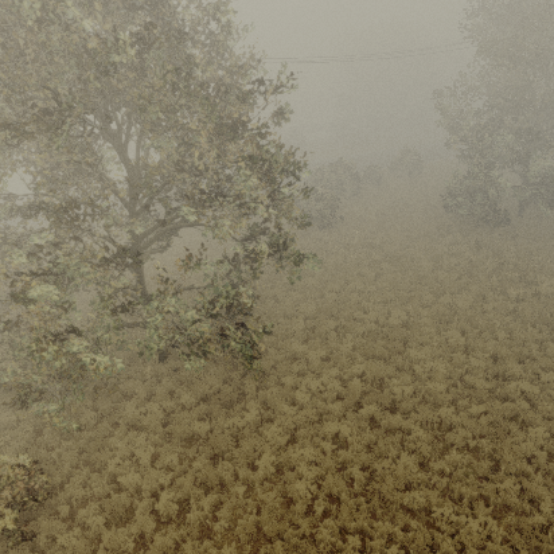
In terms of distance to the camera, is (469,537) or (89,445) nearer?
(469,537)

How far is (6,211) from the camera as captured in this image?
13.9 metres

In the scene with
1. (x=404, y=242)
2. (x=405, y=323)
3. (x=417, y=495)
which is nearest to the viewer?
(x=417, y=495)

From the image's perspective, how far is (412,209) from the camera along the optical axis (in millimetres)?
31230

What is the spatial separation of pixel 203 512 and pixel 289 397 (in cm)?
467

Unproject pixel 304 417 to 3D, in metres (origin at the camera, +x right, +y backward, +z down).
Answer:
(0.86, -13.12, 4.30)

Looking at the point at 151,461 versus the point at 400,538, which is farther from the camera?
the point at 151,461

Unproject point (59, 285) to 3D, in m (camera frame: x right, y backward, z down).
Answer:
(-5.95, -11.87, 0.25)

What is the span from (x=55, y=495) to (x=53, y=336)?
439 centimetres

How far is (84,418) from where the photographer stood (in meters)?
13.6

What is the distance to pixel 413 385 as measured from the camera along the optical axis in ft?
47.2

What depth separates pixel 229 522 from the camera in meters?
10.5

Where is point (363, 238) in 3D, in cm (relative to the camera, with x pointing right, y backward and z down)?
(548, -2701, -239)

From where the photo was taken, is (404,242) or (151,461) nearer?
(151,461)

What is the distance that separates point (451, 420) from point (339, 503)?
4609 mm

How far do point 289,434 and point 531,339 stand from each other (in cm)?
1023

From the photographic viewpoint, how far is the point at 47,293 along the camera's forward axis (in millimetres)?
9653

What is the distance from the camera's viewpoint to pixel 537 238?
25.2 meters

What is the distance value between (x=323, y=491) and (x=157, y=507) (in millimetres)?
4331

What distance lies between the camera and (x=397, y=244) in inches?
1020

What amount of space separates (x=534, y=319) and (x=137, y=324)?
1563 cm

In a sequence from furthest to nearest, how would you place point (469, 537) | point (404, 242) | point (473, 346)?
1. point (404, 242)
2. point (473, 346)
3. point (469, 537)
